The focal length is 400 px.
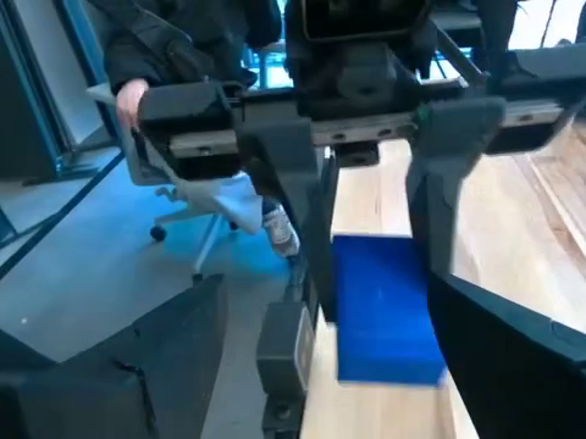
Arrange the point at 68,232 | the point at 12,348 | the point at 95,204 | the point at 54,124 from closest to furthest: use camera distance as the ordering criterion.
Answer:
the point at 12,348, the point at 68,232, the point at 95,204, the point at 54,124

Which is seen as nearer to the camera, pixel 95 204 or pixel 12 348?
pixel 12 348

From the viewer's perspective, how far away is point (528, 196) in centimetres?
41.6

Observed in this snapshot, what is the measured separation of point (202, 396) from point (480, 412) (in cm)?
5.9

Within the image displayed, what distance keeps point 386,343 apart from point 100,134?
9.970 ft

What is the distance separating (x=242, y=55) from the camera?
52.03 inches

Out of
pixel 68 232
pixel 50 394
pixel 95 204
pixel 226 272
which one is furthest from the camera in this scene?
pixel 95 204

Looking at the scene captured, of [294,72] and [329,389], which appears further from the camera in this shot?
[329,389]

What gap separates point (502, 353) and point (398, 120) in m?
0.118

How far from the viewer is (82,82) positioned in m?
2.632

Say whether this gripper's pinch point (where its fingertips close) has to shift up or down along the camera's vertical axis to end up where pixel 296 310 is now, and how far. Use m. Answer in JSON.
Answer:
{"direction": "down", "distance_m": 0.041}

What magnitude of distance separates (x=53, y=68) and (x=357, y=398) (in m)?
2.759

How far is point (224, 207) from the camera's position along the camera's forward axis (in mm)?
1193

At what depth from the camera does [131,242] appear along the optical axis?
1777 mm

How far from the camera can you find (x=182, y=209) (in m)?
1.918

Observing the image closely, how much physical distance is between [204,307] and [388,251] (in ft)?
0.300

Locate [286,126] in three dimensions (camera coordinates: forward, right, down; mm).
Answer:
(148, -2, -35)

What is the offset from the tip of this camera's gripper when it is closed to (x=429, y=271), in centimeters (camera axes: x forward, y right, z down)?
(3.7, 3.9, 0.1)

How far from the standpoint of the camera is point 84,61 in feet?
7.774

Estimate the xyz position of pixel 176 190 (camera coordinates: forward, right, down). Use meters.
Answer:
(1.196, -0.351, -0.086)

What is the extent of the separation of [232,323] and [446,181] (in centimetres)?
130.5

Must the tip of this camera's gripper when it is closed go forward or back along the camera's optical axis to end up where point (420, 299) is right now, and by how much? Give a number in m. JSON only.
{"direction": "forward", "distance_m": 0.028}

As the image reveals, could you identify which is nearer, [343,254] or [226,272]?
[343,254]

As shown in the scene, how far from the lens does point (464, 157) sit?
0.151 meters

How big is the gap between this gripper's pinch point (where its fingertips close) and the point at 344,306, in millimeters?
29

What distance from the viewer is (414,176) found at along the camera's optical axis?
0.163m

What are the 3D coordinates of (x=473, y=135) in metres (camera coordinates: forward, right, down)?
(0.149, 0.069, -0.032)
